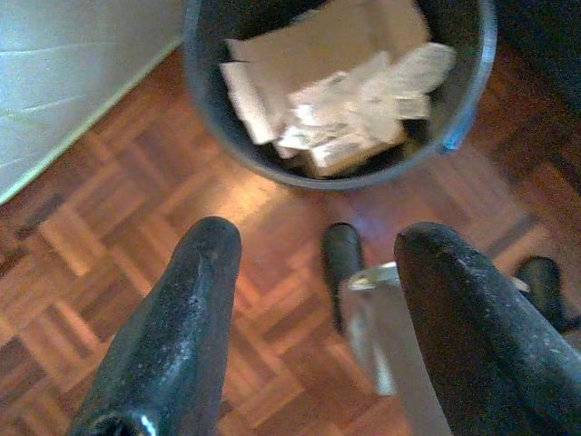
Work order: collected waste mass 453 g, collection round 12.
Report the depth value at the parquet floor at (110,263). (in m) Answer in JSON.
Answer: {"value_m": 0.638}
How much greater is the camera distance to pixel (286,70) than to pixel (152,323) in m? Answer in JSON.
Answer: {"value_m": 0.410}
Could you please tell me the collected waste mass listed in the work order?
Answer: 453 g
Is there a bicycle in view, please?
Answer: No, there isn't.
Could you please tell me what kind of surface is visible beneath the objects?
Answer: A wooden parquet floor
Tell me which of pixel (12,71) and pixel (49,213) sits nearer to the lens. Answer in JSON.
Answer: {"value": "pixel (12,71)"}
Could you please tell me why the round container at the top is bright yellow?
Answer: The round container is actually dark, close to black, rather than bright yellow.
